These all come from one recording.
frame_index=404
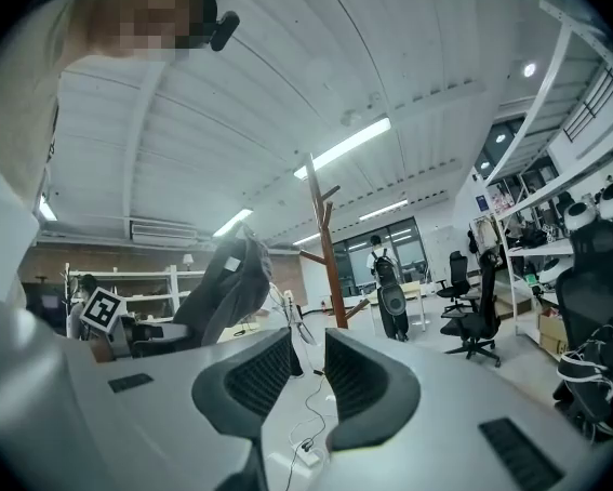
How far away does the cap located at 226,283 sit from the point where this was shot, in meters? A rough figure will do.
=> 0.3
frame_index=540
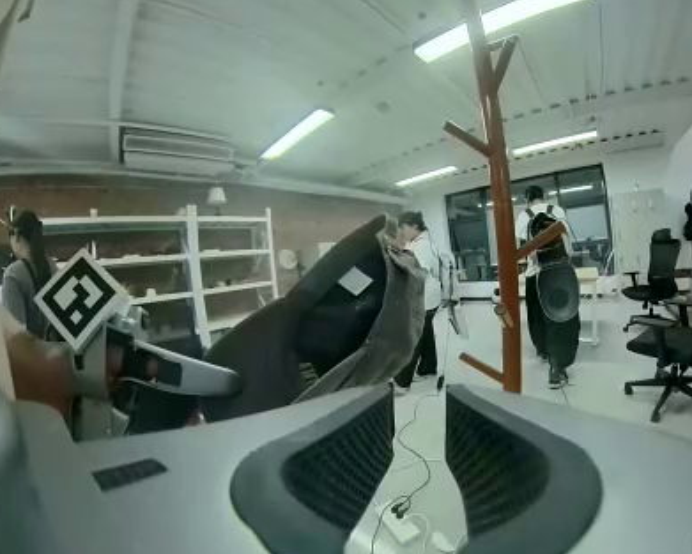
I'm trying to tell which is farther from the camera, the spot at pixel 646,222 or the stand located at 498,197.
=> spot at pixel 646,222
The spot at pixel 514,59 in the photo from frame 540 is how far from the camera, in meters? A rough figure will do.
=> 1.6
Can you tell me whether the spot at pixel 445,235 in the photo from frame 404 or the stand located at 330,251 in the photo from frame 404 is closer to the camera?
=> stand located at 330,251 in the photo from frame 404
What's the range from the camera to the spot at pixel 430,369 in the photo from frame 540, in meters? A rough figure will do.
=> 2.5
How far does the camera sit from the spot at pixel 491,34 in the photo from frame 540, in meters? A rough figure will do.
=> 1.4
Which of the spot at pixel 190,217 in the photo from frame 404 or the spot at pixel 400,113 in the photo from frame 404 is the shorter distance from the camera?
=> spot at pixel 400,113 in the photo from frame 404
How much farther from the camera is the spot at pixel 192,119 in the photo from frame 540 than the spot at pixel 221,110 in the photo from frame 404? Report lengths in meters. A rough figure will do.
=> 1.5
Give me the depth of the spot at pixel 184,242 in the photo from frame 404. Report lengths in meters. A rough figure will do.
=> 3.1
